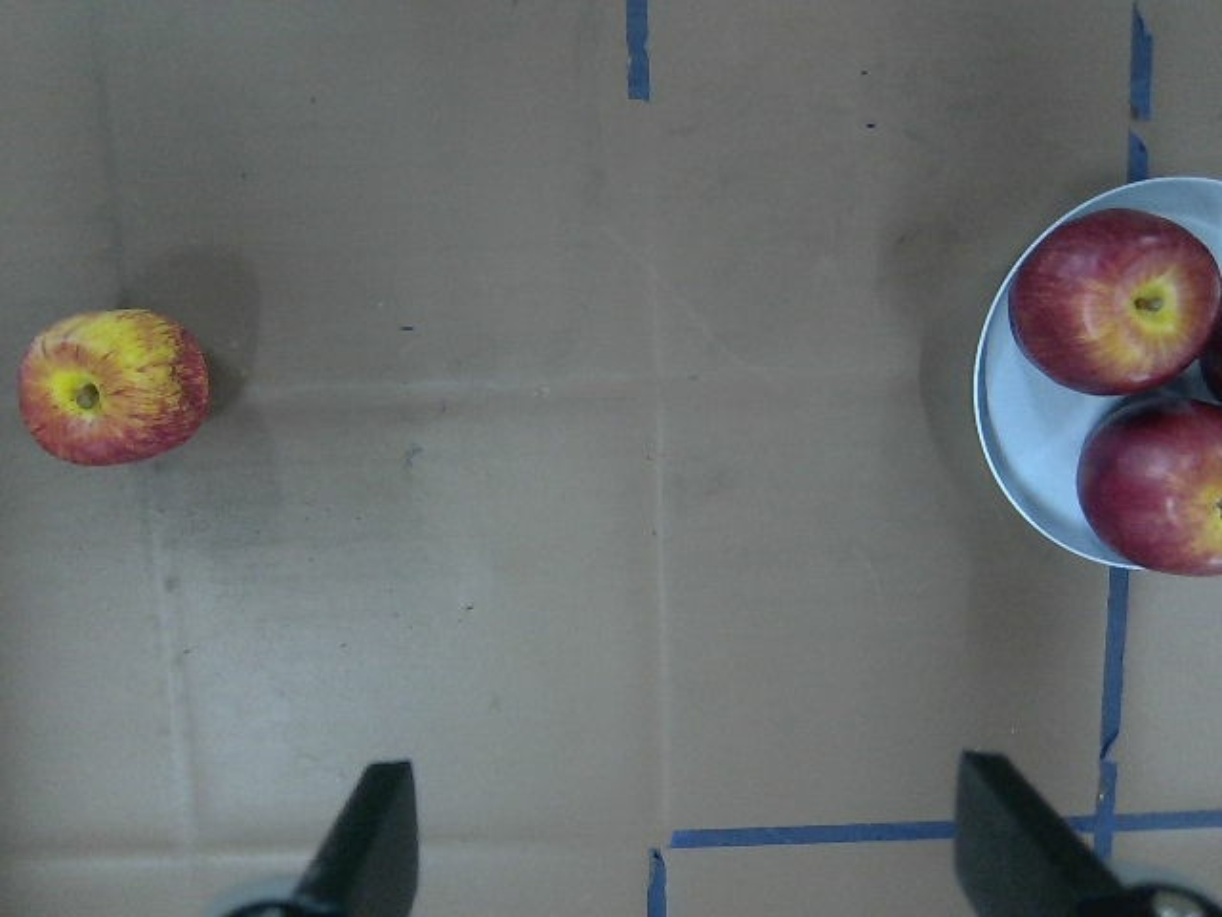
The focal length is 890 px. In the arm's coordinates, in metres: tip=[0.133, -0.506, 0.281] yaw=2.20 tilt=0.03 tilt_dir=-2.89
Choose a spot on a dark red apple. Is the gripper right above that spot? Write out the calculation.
Dark red apple: at (1152, 459)
Where the gripper would land: (637, 536)
Offset right in the picture ≈ 0.220 m
Offset up in the picture ≈ 0.039 m
Picture right, in the arm's axes = (cos(yaw), sin(yaw)) = (cos(2.20), sin(2.20)) = (-0.589, 0.808)
Picture up, in the arm's axes = (-sin(yaw), cos(yaw)) = (-0.808, -0.589)
Move = offset right × picture right + offset up × picture up = 0.220 × (-0.589, 0.808) + 0.039 × (-0.808, -0.589) = (-0.161, 0.155) m
Target = tip + move = (0.133, -0.506) + (-0.161, 0.155) = (-0.028, -0.351) m
Distance to move = √((-0.161)² + 0.155²) = 0.223 m
Lined up (within 0.02 m)? 0.223 ≥ 0.02, so no
